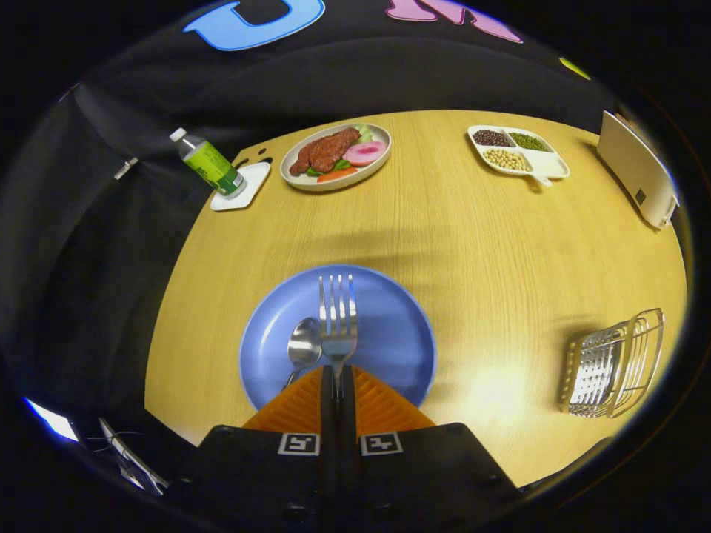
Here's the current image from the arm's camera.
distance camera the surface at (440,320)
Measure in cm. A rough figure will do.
approximately 22cm
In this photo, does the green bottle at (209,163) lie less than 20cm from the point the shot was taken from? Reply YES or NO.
NO
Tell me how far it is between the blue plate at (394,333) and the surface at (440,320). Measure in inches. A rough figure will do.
approximately 2in
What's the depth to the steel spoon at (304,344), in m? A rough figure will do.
approximately 0.23m
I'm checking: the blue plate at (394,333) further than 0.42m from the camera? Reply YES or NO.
NO
